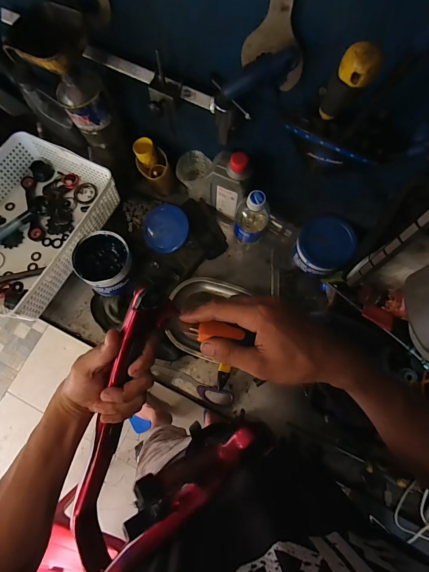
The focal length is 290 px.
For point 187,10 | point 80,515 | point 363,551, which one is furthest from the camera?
point 80,515

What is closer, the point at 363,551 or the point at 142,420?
the point at 363,551

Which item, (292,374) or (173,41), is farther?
(173,41)

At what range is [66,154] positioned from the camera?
594 mm

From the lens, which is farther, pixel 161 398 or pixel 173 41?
pixel 161 398

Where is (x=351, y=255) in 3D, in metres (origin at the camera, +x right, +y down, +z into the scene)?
(0.258, -0.057, 0.554)

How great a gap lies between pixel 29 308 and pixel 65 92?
0.36 meters

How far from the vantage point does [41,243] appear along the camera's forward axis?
2.013 ft

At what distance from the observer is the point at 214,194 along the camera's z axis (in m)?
0.58

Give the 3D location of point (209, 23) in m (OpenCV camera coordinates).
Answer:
(-0.006, -0.330, 0.370)

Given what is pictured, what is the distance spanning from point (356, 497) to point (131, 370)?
1.532 ft

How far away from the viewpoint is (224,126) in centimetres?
45.9

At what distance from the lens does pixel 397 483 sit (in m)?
0.50

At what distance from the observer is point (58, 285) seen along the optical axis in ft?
1.89

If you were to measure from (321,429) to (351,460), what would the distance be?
7.6 cm

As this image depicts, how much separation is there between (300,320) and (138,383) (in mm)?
189

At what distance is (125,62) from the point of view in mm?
439

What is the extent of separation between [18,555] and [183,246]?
511 mm

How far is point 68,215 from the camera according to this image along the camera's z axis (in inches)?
24.88

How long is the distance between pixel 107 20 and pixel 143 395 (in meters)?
0.50

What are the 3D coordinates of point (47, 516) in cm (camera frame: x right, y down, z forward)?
(-19.1, 26.4, 33.7)

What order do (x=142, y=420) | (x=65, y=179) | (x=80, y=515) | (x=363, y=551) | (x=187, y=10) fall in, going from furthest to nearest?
(x=142, y=420) > (x=65, y=179) > (x=80, y=515) > (x=187, y=10) > (x=363, y=551)

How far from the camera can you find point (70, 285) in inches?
24.09
